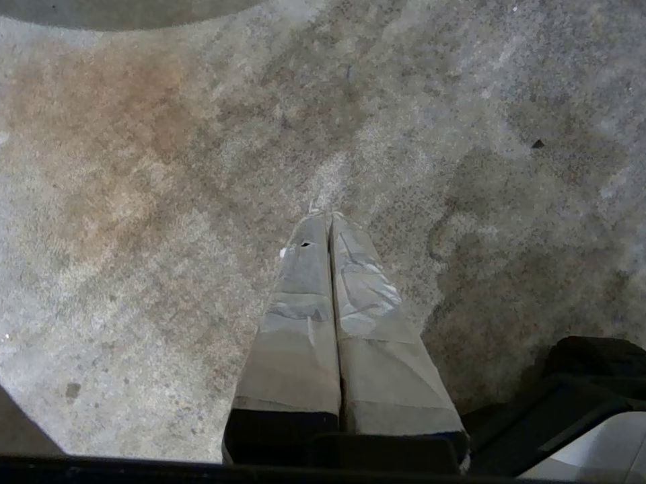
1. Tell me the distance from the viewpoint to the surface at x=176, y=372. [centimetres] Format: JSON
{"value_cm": 55.8}
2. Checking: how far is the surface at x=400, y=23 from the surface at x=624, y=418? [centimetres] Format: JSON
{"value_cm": 47.5}
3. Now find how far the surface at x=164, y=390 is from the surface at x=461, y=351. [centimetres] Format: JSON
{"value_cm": 39.2}
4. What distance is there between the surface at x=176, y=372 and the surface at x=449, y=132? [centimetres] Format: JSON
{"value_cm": 46.9}
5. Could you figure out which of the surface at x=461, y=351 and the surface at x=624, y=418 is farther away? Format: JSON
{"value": "surface at x=461, y=351"}
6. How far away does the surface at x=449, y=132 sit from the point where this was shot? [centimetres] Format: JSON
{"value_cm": 56.1}
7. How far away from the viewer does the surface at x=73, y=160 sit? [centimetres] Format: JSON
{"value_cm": 54.1}
